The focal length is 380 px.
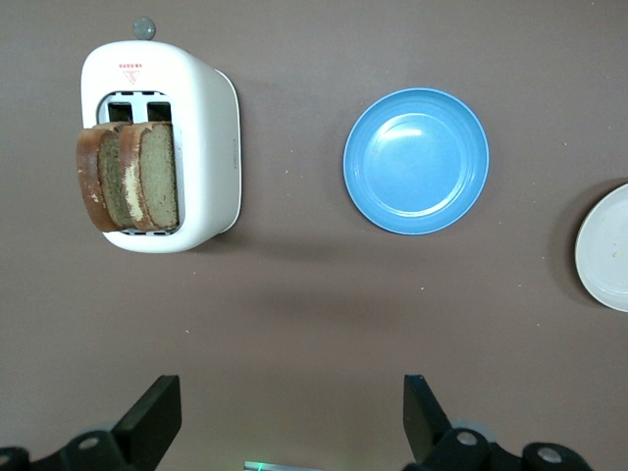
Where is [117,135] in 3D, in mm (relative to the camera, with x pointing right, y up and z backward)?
(-195, 102, -369)

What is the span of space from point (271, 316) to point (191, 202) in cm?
26.2

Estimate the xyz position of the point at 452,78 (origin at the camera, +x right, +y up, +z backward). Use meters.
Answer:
(0.186, 0.222, -0.518)

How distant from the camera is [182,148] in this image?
39.6 cm

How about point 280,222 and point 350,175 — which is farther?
point 280,222

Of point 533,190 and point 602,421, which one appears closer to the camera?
point 533,190

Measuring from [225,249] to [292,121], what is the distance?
0.712 ft

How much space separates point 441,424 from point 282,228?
1.550 ft

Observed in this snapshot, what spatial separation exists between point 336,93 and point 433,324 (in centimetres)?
37.6

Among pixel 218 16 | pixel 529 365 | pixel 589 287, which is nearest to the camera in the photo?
pixel 218 16

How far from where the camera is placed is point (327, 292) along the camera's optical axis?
0.59m

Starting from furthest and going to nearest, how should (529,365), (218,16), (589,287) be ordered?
(529,365) > (589,287) > (218,16)

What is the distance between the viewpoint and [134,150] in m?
0.33

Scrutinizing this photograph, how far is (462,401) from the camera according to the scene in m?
0.62

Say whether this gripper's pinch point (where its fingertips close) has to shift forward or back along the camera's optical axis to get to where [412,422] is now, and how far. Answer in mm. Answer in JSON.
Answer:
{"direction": "back", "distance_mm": 30}

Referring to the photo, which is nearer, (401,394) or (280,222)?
(280,222)

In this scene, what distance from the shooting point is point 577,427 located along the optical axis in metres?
0.62

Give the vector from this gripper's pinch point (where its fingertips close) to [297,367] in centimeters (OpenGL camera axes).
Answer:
(-2.1, -14.7, -45.7)

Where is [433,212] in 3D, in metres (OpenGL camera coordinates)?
(0.167, 0.039, -0.546)

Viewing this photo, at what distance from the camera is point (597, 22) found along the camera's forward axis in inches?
19.53

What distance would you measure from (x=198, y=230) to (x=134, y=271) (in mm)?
245

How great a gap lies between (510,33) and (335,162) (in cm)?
28.8

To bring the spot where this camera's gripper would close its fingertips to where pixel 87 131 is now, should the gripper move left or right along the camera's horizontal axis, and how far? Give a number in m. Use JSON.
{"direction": "left", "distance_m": 0.198}

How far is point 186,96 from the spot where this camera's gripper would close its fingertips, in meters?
0.33

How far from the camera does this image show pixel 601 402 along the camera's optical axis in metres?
0.61

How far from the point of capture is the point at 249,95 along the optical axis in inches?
21.02

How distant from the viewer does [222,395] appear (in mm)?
639
